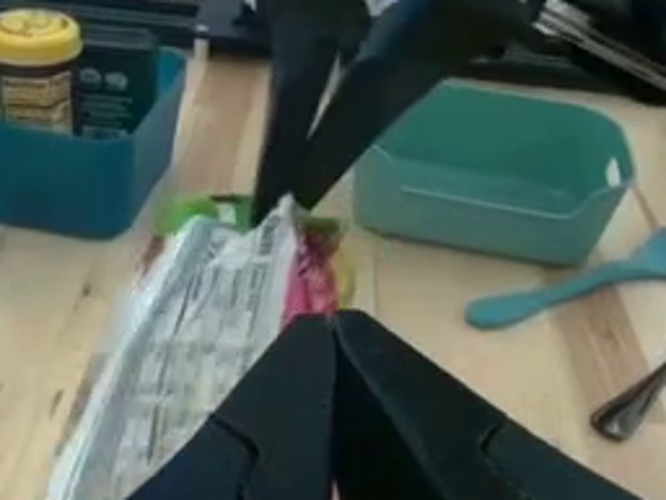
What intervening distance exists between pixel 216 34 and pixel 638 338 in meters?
0.398

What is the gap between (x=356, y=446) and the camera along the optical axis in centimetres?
8.9

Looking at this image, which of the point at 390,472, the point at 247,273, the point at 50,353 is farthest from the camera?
the point at 50,353

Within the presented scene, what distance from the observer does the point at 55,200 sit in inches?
17.22

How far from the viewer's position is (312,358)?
91mm

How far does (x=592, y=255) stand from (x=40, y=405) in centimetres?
31.7

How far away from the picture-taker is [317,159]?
207 mm

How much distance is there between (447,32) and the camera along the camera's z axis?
19.4 centimetres

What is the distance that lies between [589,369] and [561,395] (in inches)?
1.08

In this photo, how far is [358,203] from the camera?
484 mm

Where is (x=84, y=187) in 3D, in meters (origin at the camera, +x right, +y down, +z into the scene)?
(-0.131, -0.033, 0.430)

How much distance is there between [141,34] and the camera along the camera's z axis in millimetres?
475

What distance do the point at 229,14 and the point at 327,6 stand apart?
524mm

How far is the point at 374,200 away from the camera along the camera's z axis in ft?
1.554

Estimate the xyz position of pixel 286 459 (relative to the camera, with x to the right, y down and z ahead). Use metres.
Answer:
(-0.004, 0.017, 0.068)

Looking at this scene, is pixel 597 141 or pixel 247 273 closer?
pixel 247 273

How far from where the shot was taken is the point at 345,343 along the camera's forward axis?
0.316ft

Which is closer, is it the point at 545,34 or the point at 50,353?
the point at 545,34

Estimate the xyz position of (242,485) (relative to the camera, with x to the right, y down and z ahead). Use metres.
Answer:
(-0.007, 0.018, 0.063)

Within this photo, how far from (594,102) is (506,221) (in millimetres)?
274

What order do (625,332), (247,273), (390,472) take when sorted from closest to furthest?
(390,472), (247,273), (625,332)
